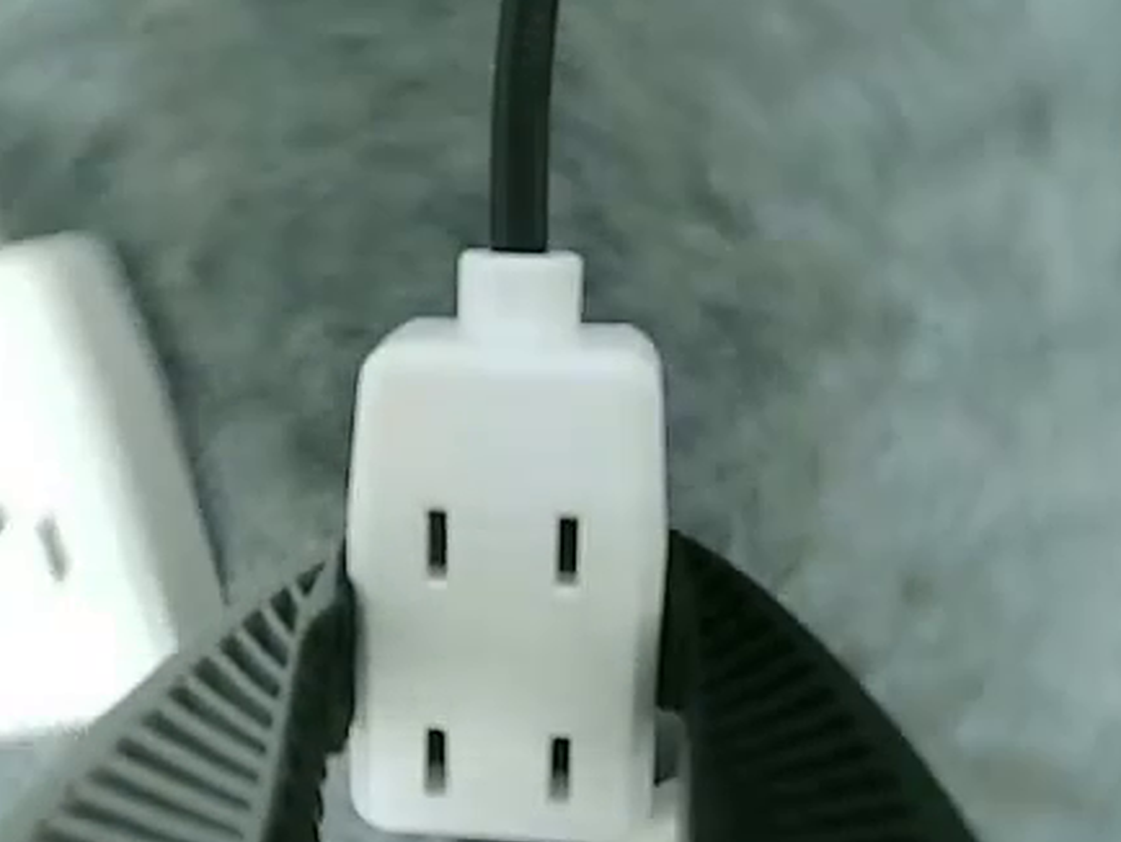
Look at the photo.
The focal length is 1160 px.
Q1. Give me the longest visible dimension of the white outlet socket. No need to be exact.
A1. 0.06m

Q2. open gripper how much for the white outlet socket? No need to be exact.
A2. 0.03m

